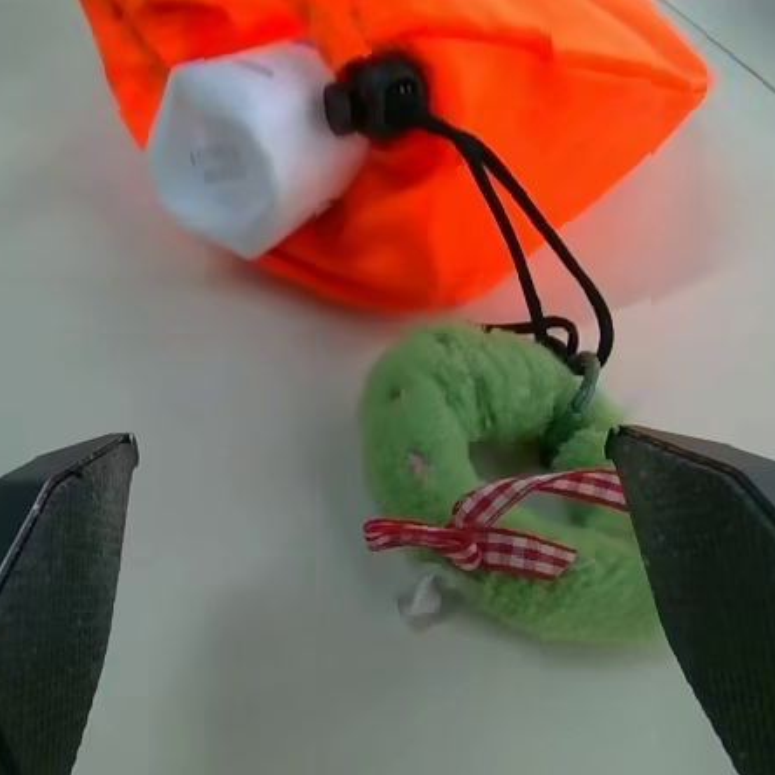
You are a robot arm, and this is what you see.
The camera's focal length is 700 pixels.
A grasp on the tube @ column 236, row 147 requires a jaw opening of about 4.4 centimeters.
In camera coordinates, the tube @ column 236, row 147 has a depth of 14.5 centimeters.
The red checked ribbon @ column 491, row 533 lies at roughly 12.3 centimeters from the camera.
